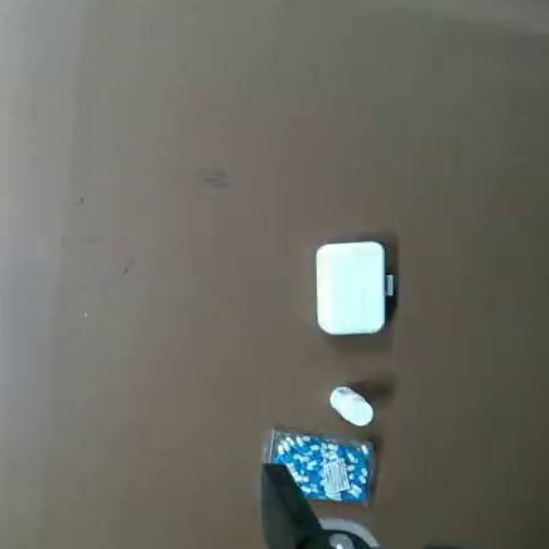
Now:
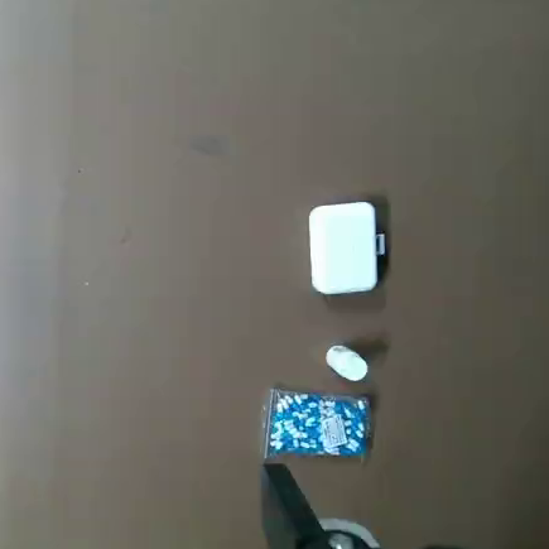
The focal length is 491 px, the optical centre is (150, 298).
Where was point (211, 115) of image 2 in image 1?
[219, 147]
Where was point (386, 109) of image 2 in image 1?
[398, 147]
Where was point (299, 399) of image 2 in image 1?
[301, 441]
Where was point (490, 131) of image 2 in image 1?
[503, 174]
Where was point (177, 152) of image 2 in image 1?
[183, 183]
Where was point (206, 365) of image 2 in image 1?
[205, 402]
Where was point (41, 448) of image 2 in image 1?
[30, 483]
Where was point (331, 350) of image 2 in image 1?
[335, 391]
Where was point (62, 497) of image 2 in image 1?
[51, 535]
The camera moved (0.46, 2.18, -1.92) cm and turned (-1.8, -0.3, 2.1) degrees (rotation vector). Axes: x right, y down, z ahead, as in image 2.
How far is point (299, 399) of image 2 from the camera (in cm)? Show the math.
Same point in image 1: (301, 441)
Lens distortion: small
Corrected for the turn = (301, 441) rotated by (1.8, 0.3, -2.1) degrees = (307, 419)
Parallax in y = 419 − 399 = 20 px
Pixels from centre = 419 − 298 = 121 px
Depth = (focal length × move down − pixels from centre × move ahead) / parallax = (491 × 2.18 − 121 × (-1.92)) / 20 = (1070.38 − (-232.32)) / 20 = 1302.7 / 20 = 65.1 cm
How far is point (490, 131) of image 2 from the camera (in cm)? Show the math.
Same point in image 1: (503, 174)
Lens distortion: small
Corrected for the turn = (503, 174) rotated by (1.8, 0.3, -2.1) degrees = (505, 144)
Parallax in x = 505 − 490 = 15 px
Pixels from centre = 505 − 150 = 355 px
Depth = (focal length × move right − pixels from centre × move ahead) / parallax = (491 × 0.46 − 355 × (-1.92)) / 15 = (225.86 − (-681.6)) / 15 = 907.46 / 15 = 60.5 cm
